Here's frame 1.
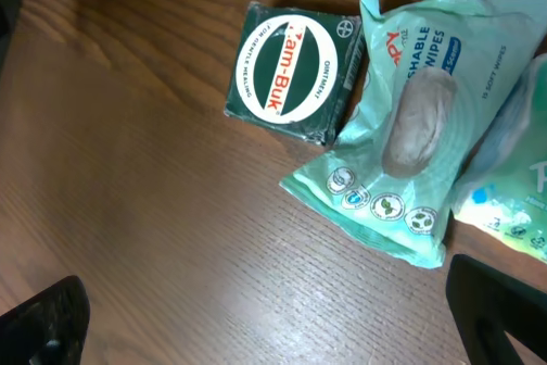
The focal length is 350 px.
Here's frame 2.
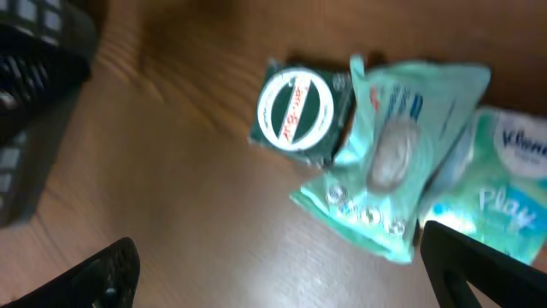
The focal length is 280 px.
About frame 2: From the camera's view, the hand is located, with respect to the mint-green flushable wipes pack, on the left.
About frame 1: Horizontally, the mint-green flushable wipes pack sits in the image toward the right.
